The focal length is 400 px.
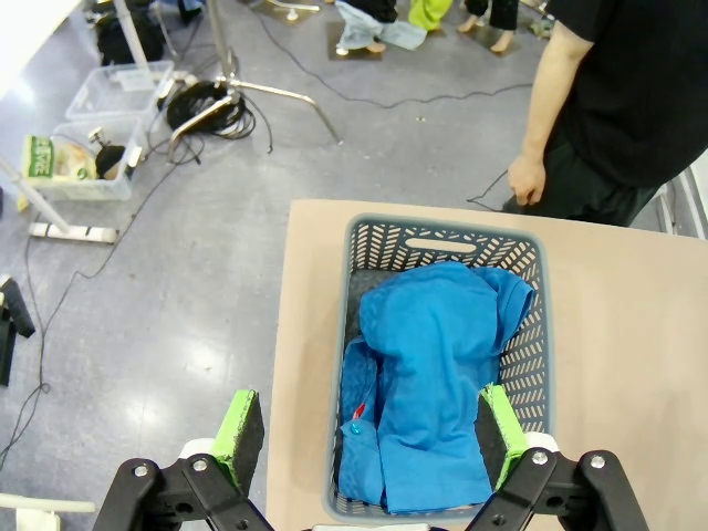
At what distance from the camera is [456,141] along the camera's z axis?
171.7cm

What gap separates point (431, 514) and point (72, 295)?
1.554m

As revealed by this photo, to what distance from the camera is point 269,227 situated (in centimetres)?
148.2

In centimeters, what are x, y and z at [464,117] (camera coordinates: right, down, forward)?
(52.8, -71.3, 178.2)

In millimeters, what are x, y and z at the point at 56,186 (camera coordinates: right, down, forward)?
(-1279, -348, 1374)

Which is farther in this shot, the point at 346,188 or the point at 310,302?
the point at 346,188

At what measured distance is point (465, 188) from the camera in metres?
1.616

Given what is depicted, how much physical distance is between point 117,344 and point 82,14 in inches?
110.95

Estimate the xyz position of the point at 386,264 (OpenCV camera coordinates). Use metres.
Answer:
(0.042, -0.003, 0.505)

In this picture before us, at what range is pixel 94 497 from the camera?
1.028 m

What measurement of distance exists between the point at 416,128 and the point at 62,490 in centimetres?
209.5

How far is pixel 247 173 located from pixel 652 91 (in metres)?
1.439

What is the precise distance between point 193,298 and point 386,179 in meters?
0.882

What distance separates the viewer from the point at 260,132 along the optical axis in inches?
65.62

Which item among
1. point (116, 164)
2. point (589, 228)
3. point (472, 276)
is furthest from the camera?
point (116, 164)

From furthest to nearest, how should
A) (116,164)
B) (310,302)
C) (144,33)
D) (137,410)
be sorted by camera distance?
(144,33) > (116,164) > (137,410) > (310,302)

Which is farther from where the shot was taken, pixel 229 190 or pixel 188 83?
pixel 188 83

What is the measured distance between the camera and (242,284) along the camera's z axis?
1386 millimetres

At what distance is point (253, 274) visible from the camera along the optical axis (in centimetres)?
140.4

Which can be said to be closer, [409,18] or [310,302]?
[310,302]

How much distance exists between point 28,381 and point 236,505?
1.699m

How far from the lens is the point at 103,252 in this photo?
139.6 cm

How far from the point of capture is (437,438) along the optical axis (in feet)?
1.282
